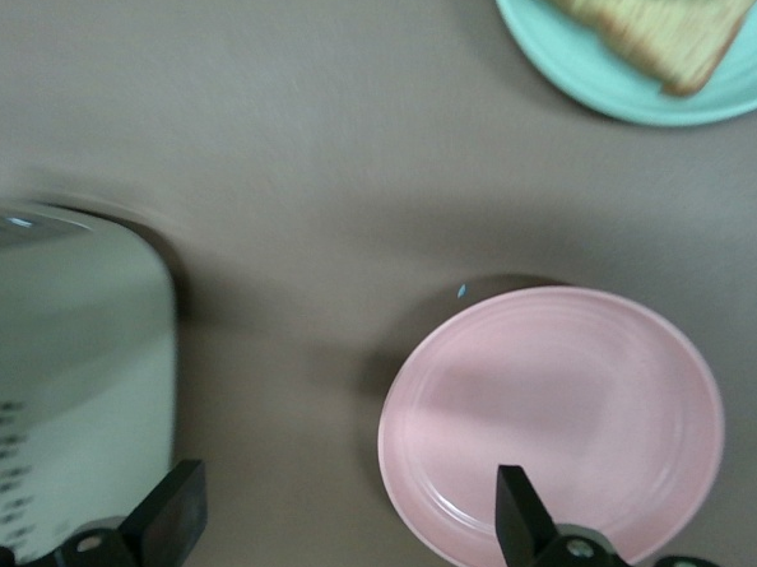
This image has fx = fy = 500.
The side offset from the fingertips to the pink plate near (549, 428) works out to twelve centimetres to the right.
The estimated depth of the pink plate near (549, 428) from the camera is thirty-two centimetres.
